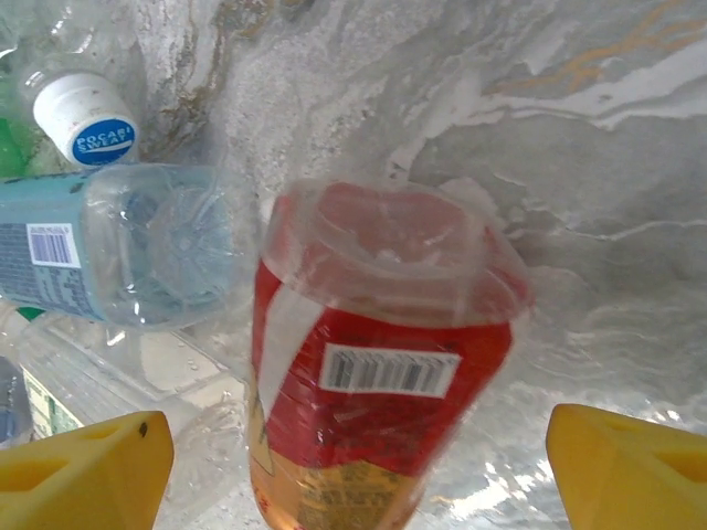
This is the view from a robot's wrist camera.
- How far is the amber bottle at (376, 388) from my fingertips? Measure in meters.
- Around 0.013 meters
